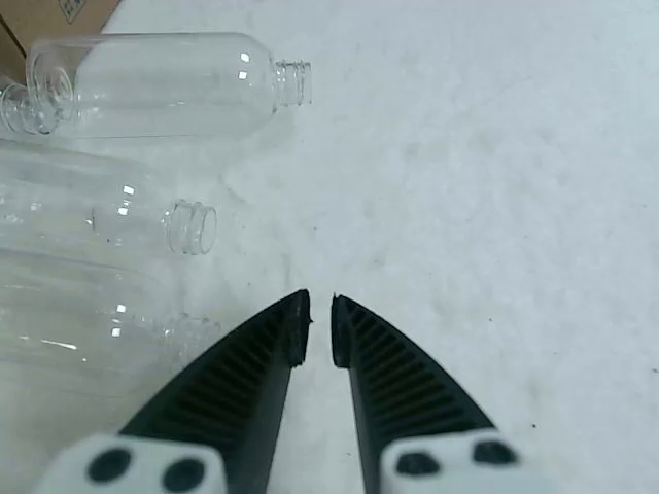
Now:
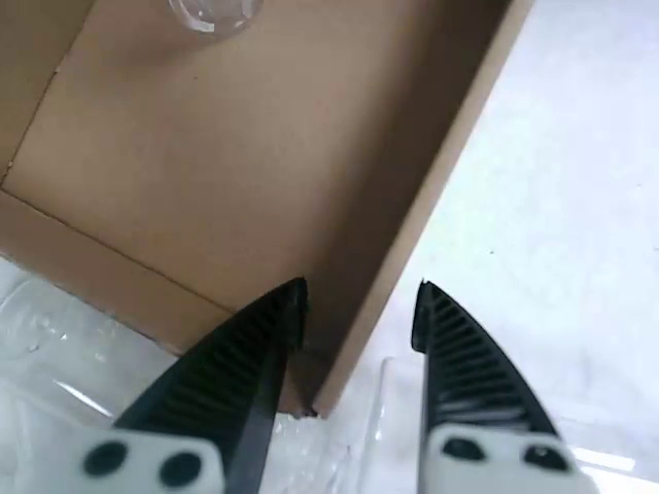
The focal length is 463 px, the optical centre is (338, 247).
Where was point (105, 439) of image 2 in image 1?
on the gripper
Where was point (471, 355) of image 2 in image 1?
on the gripper
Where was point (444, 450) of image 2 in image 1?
on the gripper
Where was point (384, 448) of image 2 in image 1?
[89, 131]
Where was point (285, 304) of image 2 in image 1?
on the gripper
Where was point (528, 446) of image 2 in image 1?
on the gripper
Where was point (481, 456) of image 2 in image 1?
on the gripper
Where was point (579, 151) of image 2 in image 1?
out of view
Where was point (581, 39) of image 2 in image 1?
out of view
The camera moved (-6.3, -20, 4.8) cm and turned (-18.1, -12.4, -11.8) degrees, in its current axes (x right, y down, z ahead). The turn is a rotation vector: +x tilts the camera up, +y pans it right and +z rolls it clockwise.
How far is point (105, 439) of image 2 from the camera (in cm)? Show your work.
In image 1: it moves with the camera, so can't triangulate
Estimated depth ≈ 7.7 cm
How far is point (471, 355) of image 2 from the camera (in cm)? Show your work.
In image 1: it moves with the camera, so can't triangulate
Estimated depth ≈ 10.4 cm
